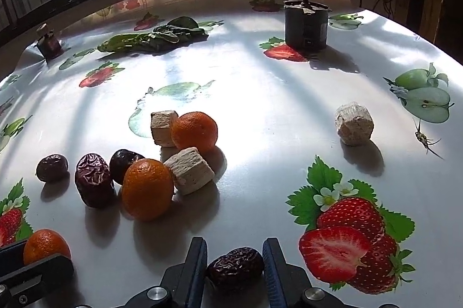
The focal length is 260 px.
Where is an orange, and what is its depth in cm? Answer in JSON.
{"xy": [148, 181], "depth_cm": 12.9}
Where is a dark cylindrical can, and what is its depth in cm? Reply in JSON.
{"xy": [306, 21], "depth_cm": 25.9}
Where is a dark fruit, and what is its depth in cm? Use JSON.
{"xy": [236, 269], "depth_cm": 10.9}
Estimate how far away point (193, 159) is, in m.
0.146
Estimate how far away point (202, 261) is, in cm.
10.5
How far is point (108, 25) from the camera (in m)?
0.506
